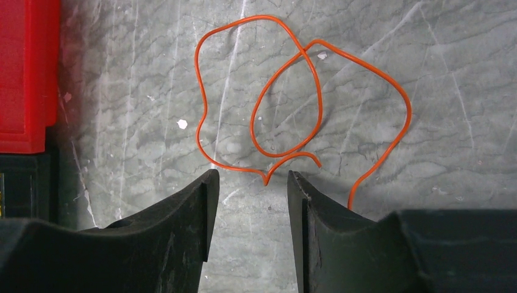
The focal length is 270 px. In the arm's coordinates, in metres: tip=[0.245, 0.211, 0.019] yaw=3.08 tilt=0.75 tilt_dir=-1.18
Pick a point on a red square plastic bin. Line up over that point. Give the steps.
Red square plastic bin: at (29, 16)
Spot straight below the gripper: (261, 172)
Error right in the image ≈ -0.137 m
Error up in the image ≈ 0.093 m
Image right, in the arm's axes = (cos(yaw), sin(yaw)) = (cos(3.08), sin(3.08)) = (-0.998, 0.062)
Image up, in the arm's axes = (-sin(yaw), cos(yaw)) = (-0.062, -0.998)
Move = error right · image right + error up · image up = -0.137 · (-0.998, 0.062) + 0.093 · (-0.062, -0.998) = (0.131, -0.101) m
New position = tip + move = (0.245, 0.211) + (0.131, -0.101) = (0.376, 0.110) m
Length of the move = √(0.131² + (-0.101)²) = 0.165 m
Lined up before the move (within 0.02 m)? 0.165 ≥ 0.02, so no
